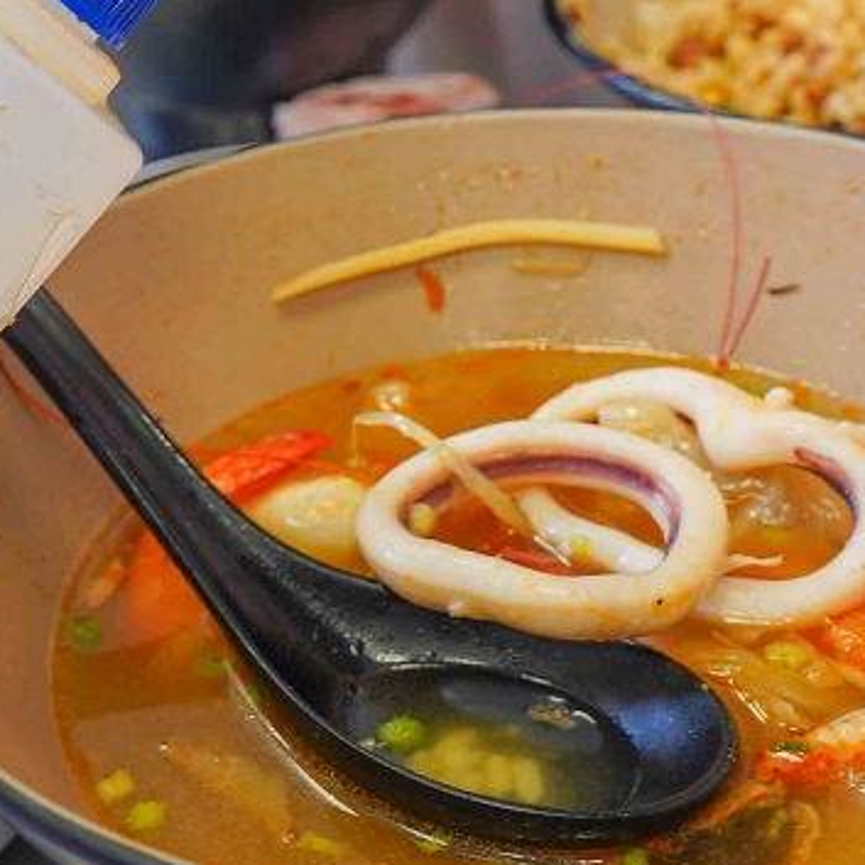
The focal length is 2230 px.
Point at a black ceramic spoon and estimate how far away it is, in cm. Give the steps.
Pixel: (403, 648)
Opposite edges: (11, 344), (682, 819)
Apparent span = √((682 − 11)² + (819 − 344)²) = 822 px
Physical span ≈ 12.5 cm
Distance = focal length × physical span / apparent span = 2230 × 12.5 / 822 = 33.9 cm
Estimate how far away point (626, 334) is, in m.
0.41
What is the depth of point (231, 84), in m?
0.52
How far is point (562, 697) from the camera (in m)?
0.34
